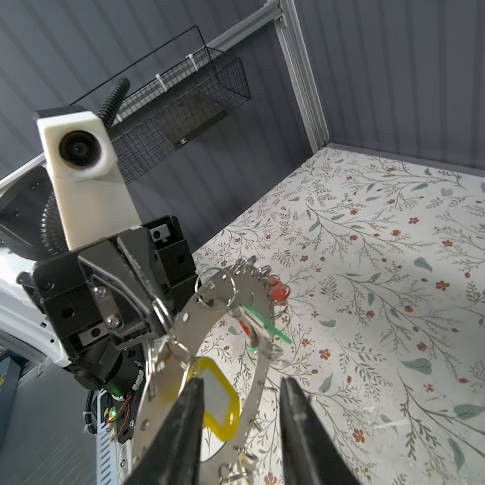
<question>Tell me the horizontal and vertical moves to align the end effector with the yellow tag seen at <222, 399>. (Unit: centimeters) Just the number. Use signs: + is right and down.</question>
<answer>[-0.8, +3.8]</answer>
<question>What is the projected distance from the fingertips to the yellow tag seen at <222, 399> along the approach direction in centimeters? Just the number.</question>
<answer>2.3</answer>
